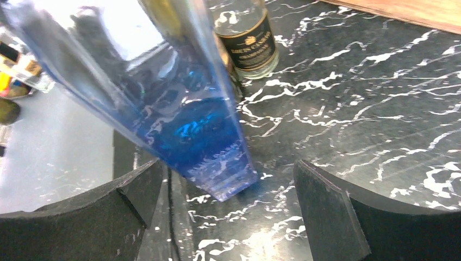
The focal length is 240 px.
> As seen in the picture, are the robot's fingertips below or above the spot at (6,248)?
In the picture, the robot's fingertips are above the spot at (6,248).
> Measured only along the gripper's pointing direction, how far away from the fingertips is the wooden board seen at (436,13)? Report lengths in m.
Looking down the gripper's axis, the fingertips are behind the wooden board seen at (436,13) by 0.257 m.
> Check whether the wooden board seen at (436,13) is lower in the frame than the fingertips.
No.
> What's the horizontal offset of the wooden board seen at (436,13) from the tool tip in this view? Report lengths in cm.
The TCP must translate sideways to align with the wooden board seen at (436,13), by 30.3 cm right.
